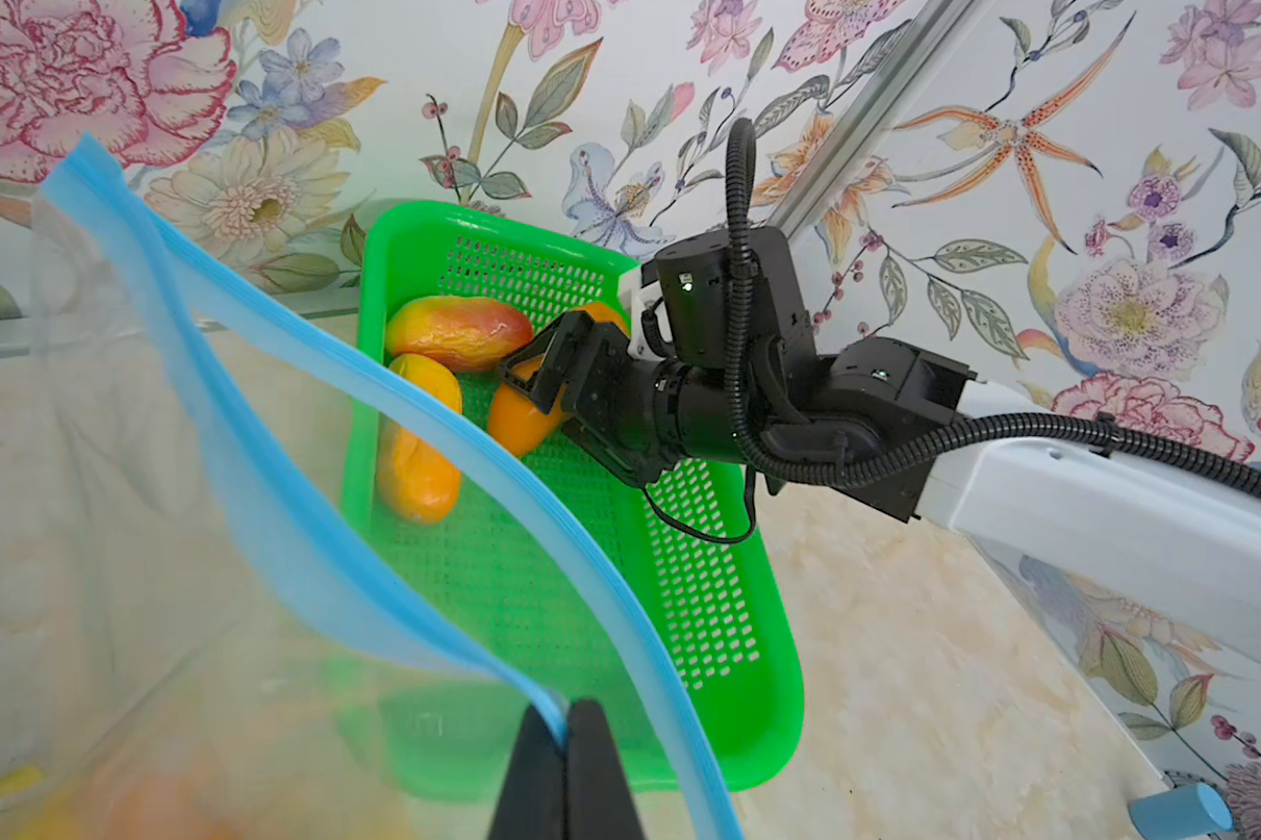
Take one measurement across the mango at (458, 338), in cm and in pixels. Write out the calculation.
Real span ≈ 5.0 cm
Opposite edges: (457, 372), (460, 297)
Span in pixels = √((460 − 457)² + (372 − 297)²) = 75 px
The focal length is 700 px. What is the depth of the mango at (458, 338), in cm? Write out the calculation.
Depth = focal length × real span ÷ span in pixels = 700 × 5.0 ÷ 75 = 46.7 cm
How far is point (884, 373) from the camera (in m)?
0.35
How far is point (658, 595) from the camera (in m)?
0.49
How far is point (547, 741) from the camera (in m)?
0.09
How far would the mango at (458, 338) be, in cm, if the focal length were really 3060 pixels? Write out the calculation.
Depth = focal length × real span ÷ span in pixels = 3060 × 5.0 ÷ 75 = 204.0 cm
